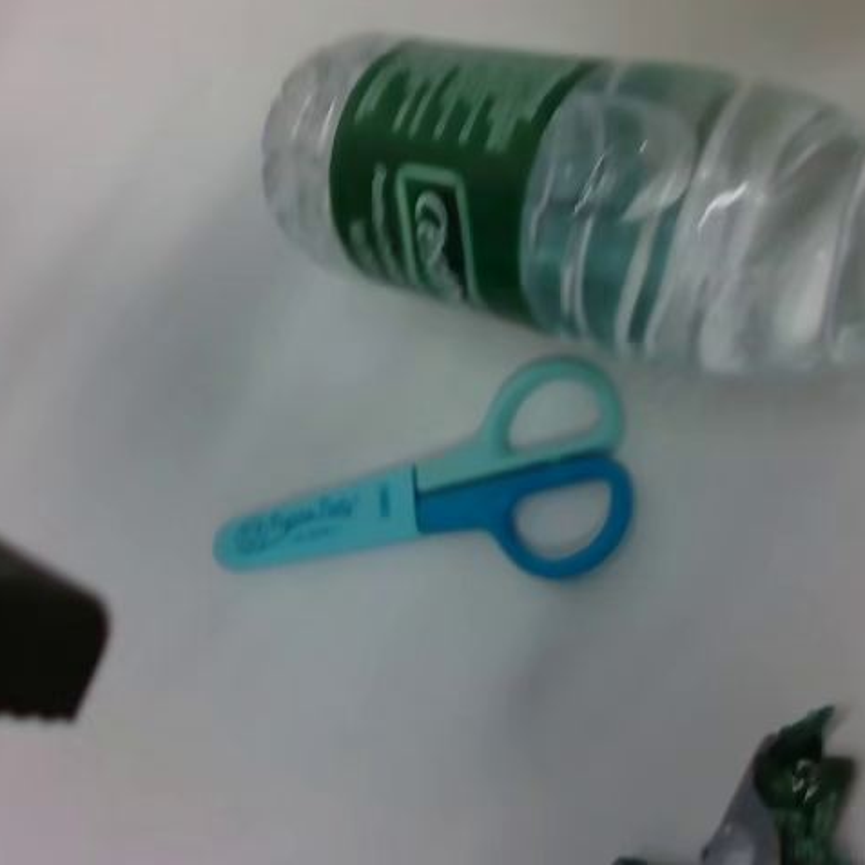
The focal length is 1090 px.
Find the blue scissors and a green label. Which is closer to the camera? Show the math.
Blue scissors: at (445, 503), depth ≈ 26.4 cm
Green label: at (441, 176), depth ≈ 22.4 cm
Comparison: 22.4 < 26.4
Closer to the camera: green label
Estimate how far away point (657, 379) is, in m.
0.250
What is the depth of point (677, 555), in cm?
23.7
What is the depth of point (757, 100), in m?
0.198
